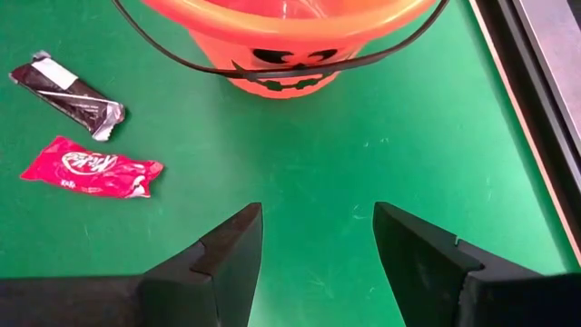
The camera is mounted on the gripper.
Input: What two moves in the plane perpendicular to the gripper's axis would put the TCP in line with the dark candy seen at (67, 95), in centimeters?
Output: To line the gripper up with the dark candy seen at (67, 95) in its own frame, it should move 17.3 cm left and 2.8 cm up.
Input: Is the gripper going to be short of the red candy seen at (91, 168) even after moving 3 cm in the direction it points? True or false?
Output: true
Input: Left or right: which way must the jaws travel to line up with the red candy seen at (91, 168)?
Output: The answer is left.
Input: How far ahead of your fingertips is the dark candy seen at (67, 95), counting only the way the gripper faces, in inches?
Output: 4.5 in.
